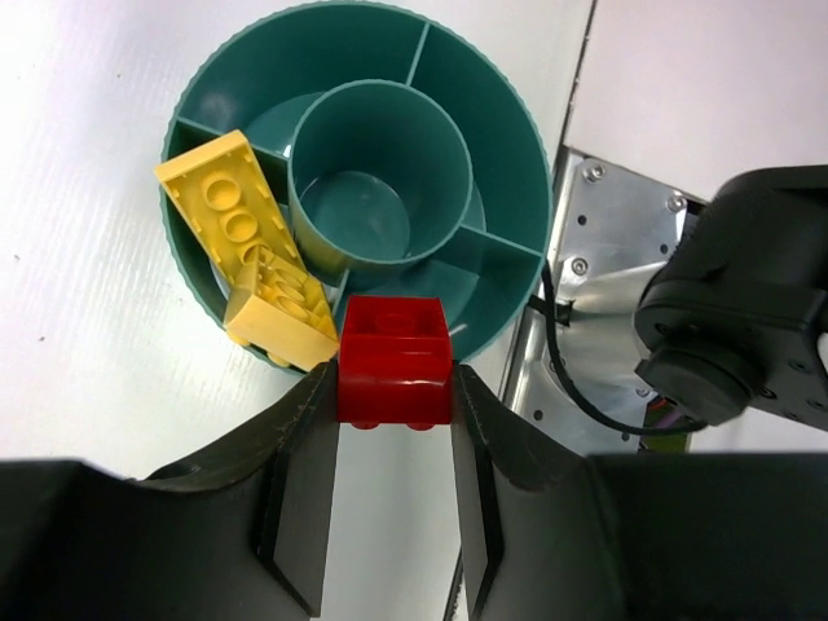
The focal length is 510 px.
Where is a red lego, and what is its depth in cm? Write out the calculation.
Location: (395, 343)
Endpoints: (339, 361), (451, 365)
Span in pixels = √((451 - 339)² + (365 - 361)²) = 112 px
Physical span ≈ 3.2 cm
Distance = focal length × physical span / span in pixels = 510 × 3.2 / 112 = 14.6 cm
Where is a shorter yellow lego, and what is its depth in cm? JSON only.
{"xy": [277, 304], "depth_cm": 16.0}
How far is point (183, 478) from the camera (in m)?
0.066
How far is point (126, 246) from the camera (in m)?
0.256
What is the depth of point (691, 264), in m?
0.180
